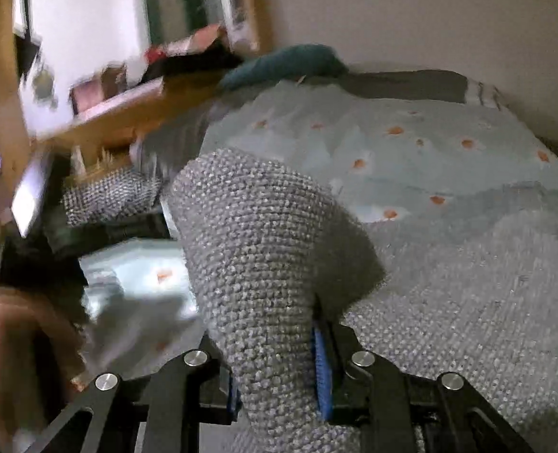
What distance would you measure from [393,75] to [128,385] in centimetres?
107.8

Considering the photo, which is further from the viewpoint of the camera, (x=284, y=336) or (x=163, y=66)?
(x=163, y=66)

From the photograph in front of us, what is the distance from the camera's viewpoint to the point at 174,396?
0.204ft

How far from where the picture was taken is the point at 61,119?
1436 millimetres

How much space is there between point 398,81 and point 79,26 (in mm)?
2046

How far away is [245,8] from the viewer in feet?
3.59

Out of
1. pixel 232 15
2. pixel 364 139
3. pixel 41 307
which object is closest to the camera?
pixel 41 307

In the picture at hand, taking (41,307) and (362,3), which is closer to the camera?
(41,307)

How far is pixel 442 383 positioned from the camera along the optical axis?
0.06 meters

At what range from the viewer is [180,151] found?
659 mm

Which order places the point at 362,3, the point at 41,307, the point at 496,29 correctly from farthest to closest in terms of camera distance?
the point at 362,3 > the point at 496,29 > the point at 41,307

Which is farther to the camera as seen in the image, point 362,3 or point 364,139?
point 362,3

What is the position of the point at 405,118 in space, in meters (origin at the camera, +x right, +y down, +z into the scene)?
(0.251, -0.217, 0.522)

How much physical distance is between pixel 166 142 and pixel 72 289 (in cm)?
58.4

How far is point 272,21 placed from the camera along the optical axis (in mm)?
1131

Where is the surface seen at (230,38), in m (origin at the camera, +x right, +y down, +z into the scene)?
(-0.252, -0.971, 1.278)

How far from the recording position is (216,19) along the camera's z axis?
1.48 meters

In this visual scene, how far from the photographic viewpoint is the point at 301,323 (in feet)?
0.30

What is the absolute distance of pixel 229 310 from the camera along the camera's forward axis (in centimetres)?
9.0

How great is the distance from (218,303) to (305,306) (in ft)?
0.10

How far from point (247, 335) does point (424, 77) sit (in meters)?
1.03

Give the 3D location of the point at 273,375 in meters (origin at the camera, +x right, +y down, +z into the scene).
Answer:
(-0.002, 0.043, 0.077)

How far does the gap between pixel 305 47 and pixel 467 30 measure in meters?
0.64
